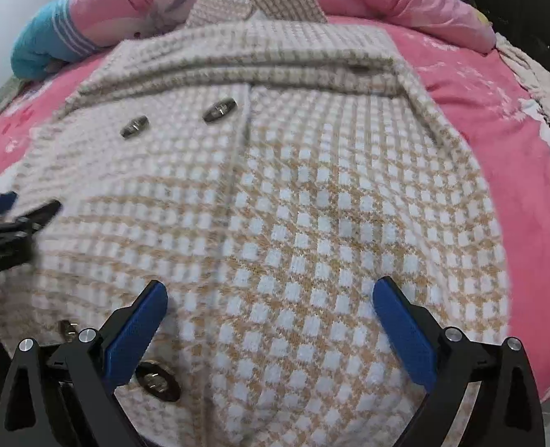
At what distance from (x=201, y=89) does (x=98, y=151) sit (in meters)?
0.111

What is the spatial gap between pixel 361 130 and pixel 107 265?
0.186 metres

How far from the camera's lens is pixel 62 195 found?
0.497ft

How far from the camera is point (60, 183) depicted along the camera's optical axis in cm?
16.0

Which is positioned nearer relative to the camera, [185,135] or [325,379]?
[325,379]

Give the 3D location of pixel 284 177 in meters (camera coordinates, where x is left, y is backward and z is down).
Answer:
(-0.005, -0.138, -0.025)

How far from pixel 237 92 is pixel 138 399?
0.750 feet

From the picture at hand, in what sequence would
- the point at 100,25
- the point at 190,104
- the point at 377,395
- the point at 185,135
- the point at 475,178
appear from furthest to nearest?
the point at 100,25 → the point at 190,104 → the point at 185,135 → the point at 475,178 → the point at 377,395

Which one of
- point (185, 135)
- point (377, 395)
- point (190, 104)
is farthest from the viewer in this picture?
point (190, 104)

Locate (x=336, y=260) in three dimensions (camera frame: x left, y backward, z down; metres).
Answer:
(-0.028, -0.115, 0.017)

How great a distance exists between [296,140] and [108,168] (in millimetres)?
137

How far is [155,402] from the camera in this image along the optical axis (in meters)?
0.094

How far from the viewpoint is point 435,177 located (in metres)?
0.144

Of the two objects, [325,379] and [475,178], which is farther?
[475,178]

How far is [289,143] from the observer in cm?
15.3

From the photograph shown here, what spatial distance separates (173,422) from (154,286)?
7.3 cm

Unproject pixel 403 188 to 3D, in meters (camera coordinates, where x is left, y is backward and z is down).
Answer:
(-0.078, -0.140, -0.021)

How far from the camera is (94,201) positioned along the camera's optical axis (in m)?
0.131

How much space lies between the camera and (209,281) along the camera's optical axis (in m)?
0.114

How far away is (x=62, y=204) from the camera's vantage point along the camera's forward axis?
5.66 inches

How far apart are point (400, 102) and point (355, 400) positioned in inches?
8.94

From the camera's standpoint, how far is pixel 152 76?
215mm

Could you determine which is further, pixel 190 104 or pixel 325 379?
pixel 190 104
